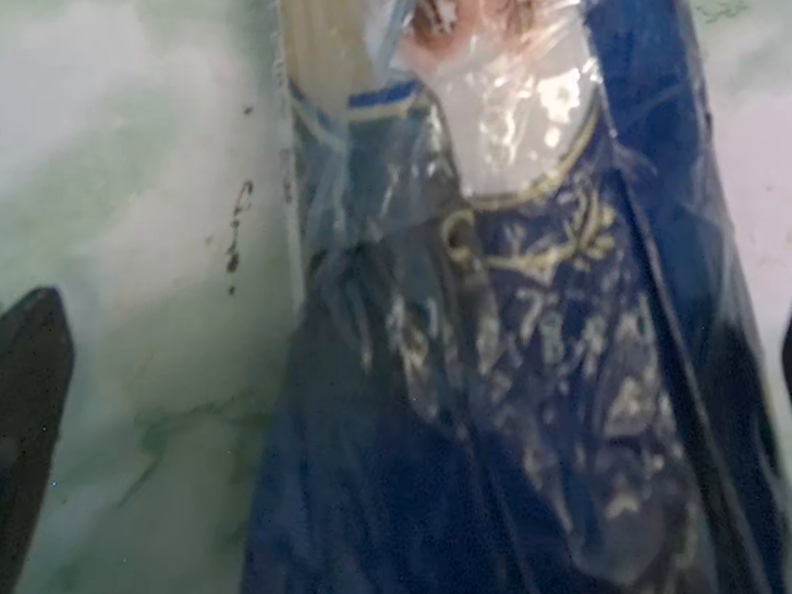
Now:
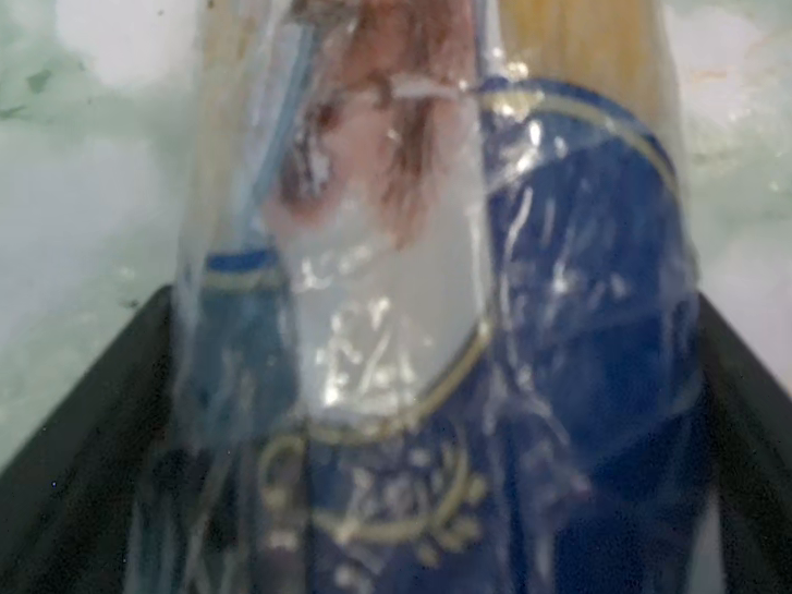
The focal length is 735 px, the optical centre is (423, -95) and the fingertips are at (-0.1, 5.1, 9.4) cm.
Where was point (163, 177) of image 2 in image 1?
[152, 34]
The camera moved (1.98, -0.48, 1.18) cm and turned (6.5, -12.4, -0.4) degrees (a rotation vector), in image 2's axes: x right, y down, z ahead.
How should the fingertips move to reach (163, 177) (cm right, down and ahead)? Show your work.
Same point in image 1: (152, 34)
Lens distortion: small
Corrected for the turn = (152, 34) rotated by (-6.5, 12.4, 0.4) degrees = (316, 112)
Shift in x = 316 - 163 = 153 px
Pixels from centre = 316 - 423 = -107 px
Depth = (focal length * move right - pixels from centre * move ahead) / shift = (735 * 1.98 - (-107) * 1.18) / 153 = (1455.3 - (-126.26)) / 153 = 1581.56 / 153 = 10.3 cm
Right of the camera ~ -3.7 cm
Down from the camera ~ 3.6 cm
Offset = (right, down, depth) - fingertips = (-3.7, 3.6, 10.3) - (-0.1, 5.1, 9.4) = (-3.6, -1.5, 0.9) cm
Would closing now pinch that exact spot? no
